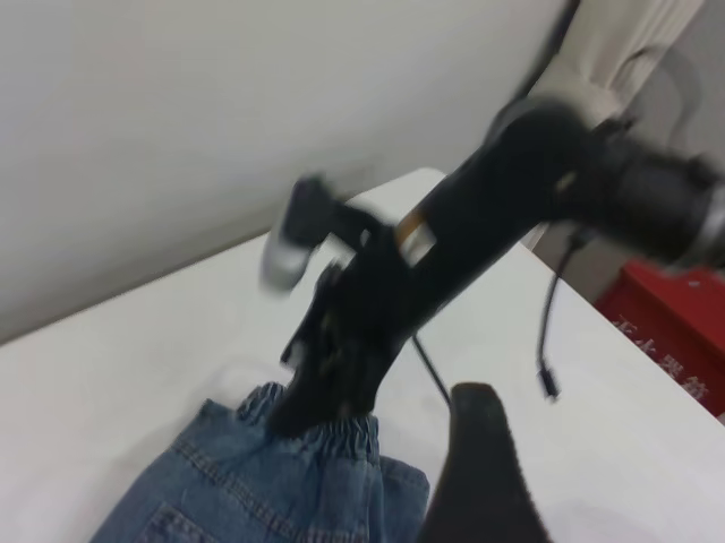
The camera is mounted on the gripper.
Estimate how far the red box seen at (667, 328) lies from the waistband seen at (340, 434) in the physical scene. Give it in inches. approx. 60.3 inches
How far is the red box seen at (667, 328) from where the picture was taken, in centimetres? approx. 190.7 centimetres
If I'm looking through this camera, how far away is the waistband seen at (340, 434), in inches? approx. 24.6 inches
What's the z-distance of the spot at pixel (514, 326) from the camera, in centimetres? approx. 86.3 centimetres
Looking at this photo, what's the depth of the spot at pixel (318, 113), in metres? approx. 0.889 metres
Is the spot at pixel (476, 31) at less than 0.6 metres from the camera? nope
